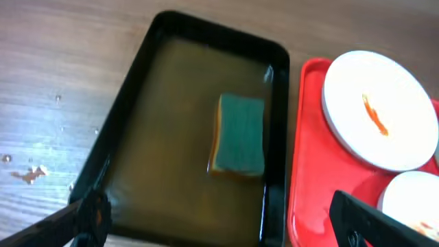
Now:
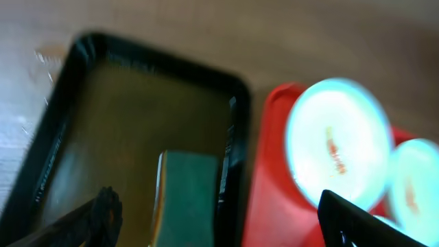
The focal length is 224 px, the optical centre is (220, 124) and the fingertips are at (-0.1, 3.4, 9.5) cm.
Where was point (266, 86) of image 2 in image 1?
[299, 62]
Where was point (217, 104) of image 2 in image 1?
[260, 71]
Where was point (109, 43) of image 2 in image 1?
[177, 22]
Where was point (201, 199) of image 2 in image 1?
[252, 130]
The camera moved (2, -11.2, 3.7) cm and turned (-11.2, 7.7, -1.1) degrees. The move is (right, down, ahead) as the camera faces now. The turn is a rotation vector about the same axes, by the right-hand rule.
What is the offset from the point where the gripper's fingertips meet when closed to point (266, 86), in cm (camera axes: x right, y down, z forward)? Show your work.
In image 1: (299, 62)
Lens distortion: small
With the camera's turn undone = (299, 62) rotated by (11.2, -7.7, 1.1) degrees = (273, 16)
Parallax in y = 16 - 86 = -70 px
Pixels from centre = 16 - 124 = -108 px
Depth = (focal length * move down - pixels from centre * move ahead) / parallax = (224 * (-11.2) - (-108) * 3.7) / (-70) = (-2508.8 - (-399.6)) / (-70) = -2109.2 / (-70) = 30.1 cm
Right of the camera = (x - centre x) * depth / focal length = (266 - 220) * 30.1 / 224 = 6.2 cm
Down from the camera = (y - centre y) * depth / focal length = (86 - 124) * 30.1 / 224 = -5.1 cm
Offset = (right, down, depth) - fingertips = (6.2, -5.1, 30.1) - (-0.1, 3.4, 9.5) = (6.3, -8.5, 20.6) cm
Between the fingers? no
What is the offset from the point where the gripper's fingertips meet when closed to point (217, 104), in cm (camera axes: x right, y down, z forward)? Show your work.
In image 1: (260, 71)
Lens distortion: small
With the camera's turn undone = (260, 71) rotated by (11.2, -7.7, 1.1) degrees = (233, 24)
Parallax in y = 24 - 104 = -80 px
Pixels from centre = 24 - 124 = -100 px
Depth = (focal length * move down - pixels from centre * move ahead) / parallax = (224 * (-11.2) - (-100) * 3.7) / (-80) = (-2508.8 - (-370)) / (-80) = -2138.8 / (-80) = 26.7 cm
Right of the camera = (x - centre x) * depth / focal length = (217 - 220) * 26.7 / 224 = -0.4 cm
Down from the camera = (y - centre y) * depth / focal length = (104 - 124) * 26.7 / 224 = -2.4 cm
Offset = (right, down, depth) - fingertips = (-0.4, -2.4, 26.7) - (-0.1, 3.4, 9.5) = (-0.3, -5.8, 17.2) cm
Between the fingers? no
